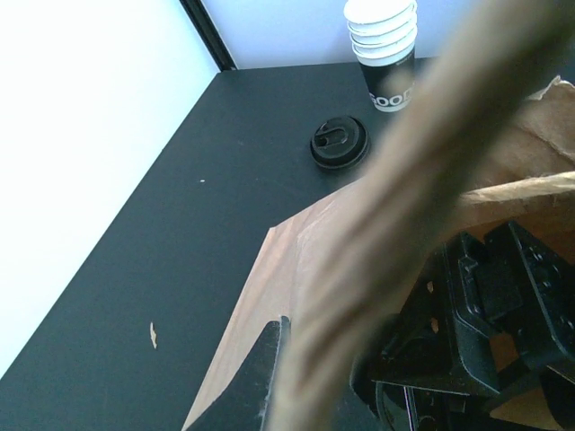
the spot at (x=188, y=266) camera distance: 52.8 cm
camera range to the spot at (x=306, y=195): 51.9 cm
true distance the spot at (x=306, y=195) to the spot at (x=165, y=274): 24.5 cm
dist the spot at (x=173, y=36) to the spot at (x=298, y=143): 39.2 cm
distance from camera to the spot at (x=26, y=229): 55.3 cm
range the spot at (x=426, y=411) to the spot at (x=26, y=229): 61.6 cm
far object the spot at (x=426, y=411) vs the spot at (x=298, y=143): The spot at (x=298, y=143)
